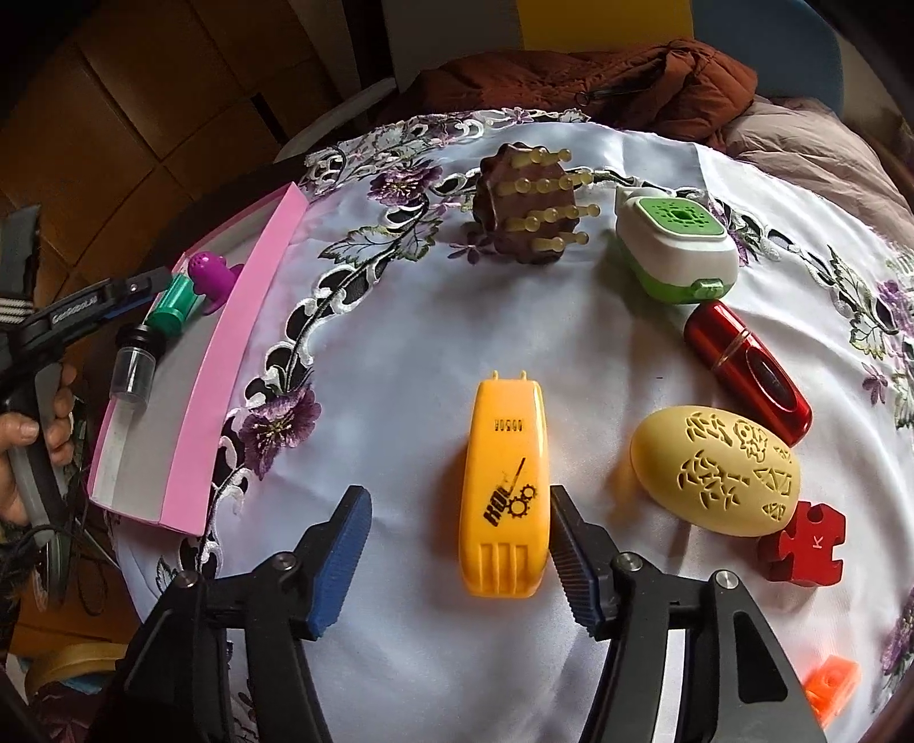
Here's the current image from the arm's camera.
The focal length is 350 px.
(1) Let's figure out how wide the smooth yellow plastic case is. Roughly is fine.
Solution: 1 inch or so.
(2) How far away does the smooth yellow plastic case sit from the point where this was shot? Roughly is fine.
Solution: 4 inches.
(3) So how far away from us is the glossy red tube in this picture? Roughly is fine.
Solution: About 4 inches from the camera.
